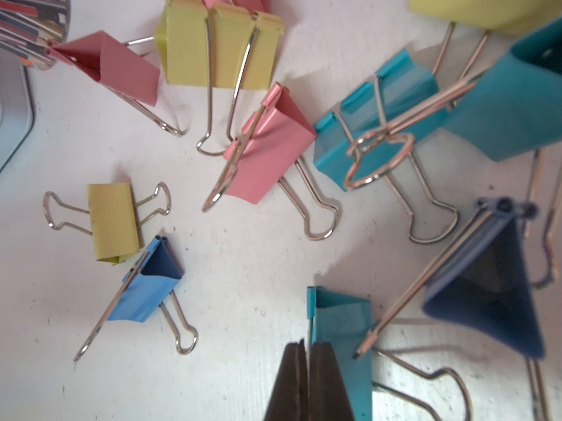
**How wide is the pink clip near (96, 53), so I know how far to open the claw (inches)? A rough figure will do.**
1 inch.

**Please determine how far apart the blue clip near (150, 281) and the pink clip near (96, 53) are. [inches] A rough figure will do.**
5 inches.

